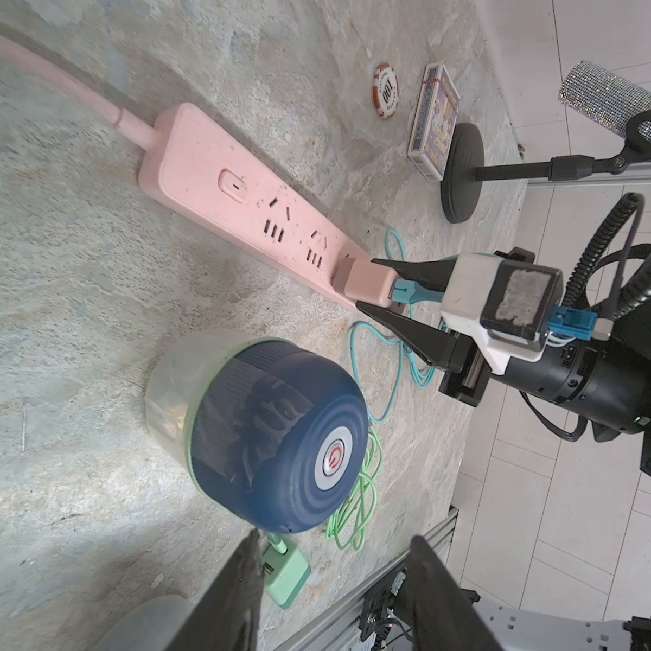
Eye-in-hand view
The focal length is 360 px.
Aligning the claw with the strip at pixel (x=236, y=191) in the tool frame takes 2 inches to the left and 3 inches up.
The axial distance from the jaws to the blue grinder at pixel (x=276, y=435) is 2 inches.
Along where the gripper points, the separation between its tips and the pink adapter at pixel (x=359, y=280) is 8 inches.
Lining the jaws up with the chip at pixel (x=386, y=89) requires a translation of 2 inches to the right and 5 inches up.
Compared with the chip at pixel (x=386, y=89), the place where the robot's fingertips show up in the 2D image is lower.
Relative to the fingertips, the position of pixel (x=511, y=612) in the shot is lower.
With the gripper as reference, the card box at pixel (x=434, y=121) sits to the right.
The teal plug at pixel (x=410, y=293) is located 8 inches from the end effector's fingertips.
